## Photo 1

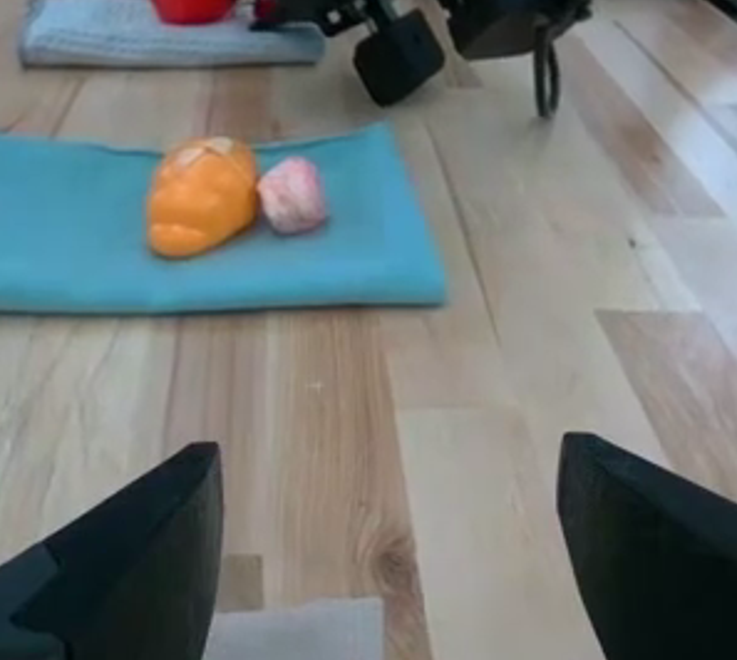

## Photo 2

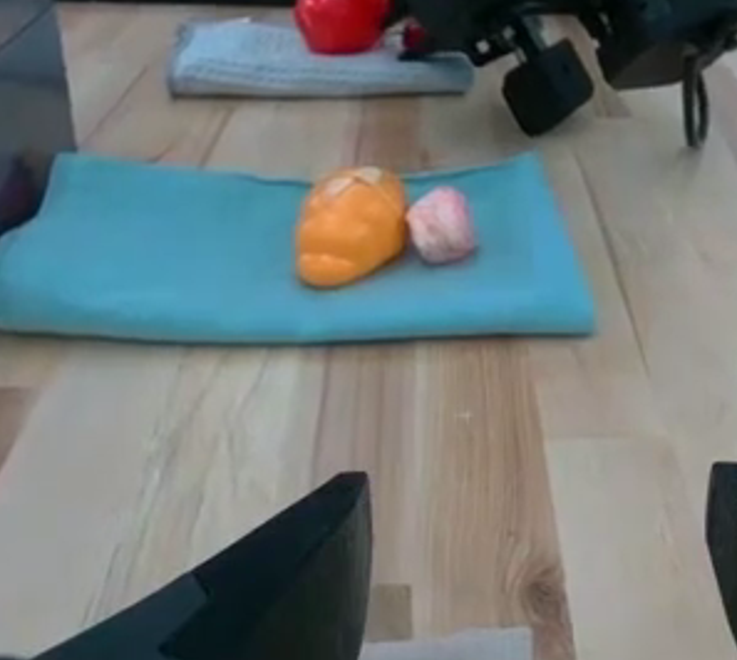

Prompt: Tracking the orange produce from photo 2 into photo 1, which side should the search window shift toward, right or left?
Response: left

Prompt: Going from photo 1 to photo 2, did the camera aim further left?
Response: yes

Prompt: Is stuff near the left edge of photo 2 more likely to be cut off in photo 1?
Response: yes

